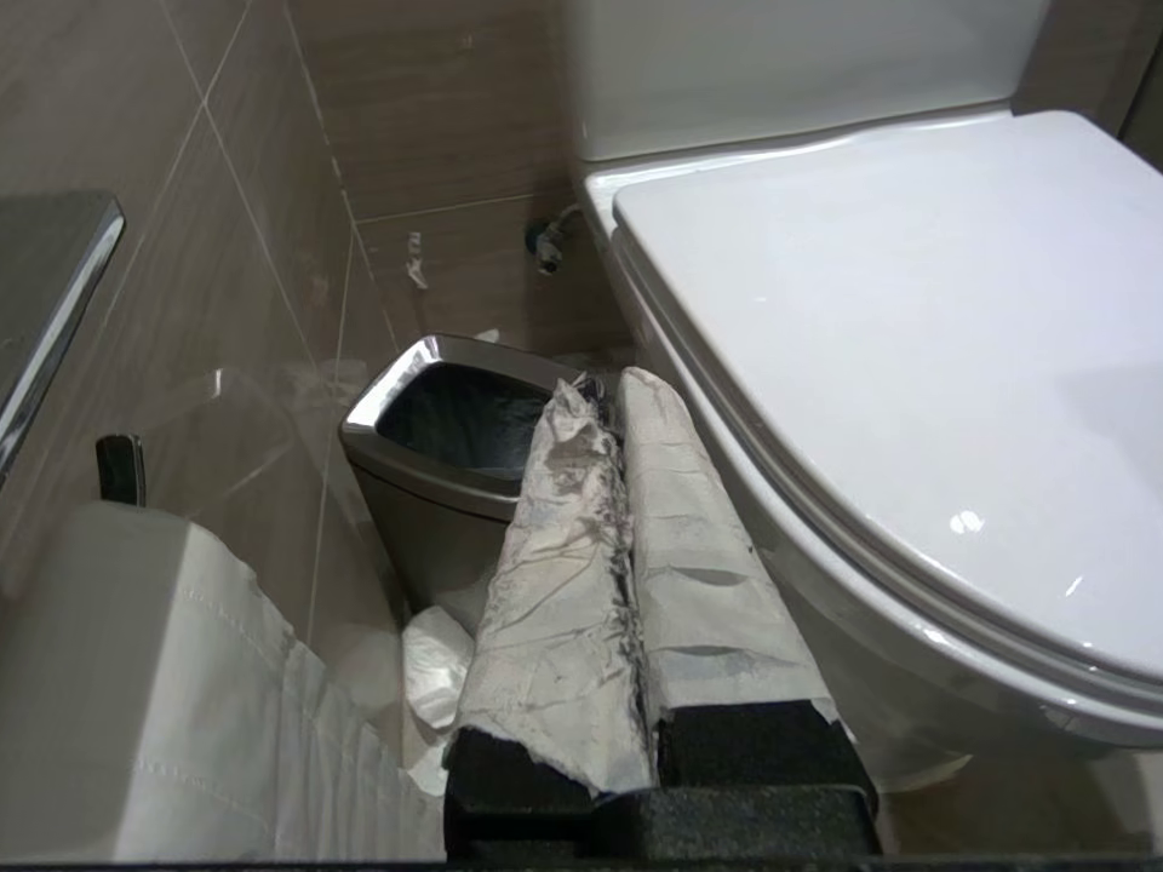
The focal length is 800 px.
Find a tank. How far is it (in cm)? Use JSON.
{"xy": [697, 74], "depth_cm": 67.5}
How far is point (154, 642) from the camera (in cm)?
22.5
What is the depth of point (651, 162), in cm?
73.3
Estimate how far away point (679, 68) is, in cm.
67.2
